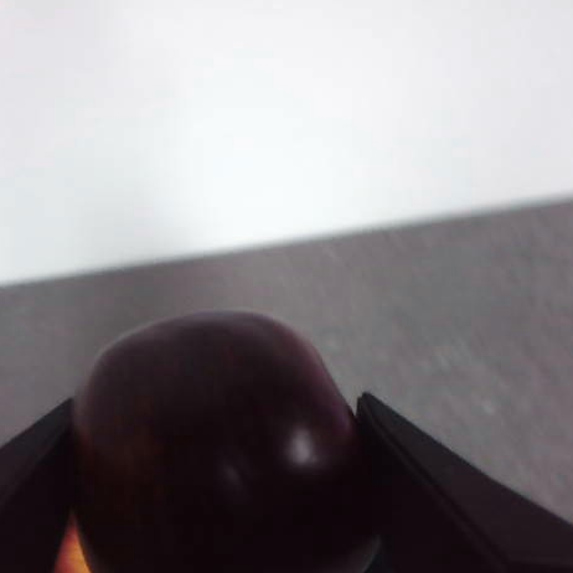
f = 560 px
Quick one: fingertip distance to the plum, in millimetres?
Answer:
36 millimeters
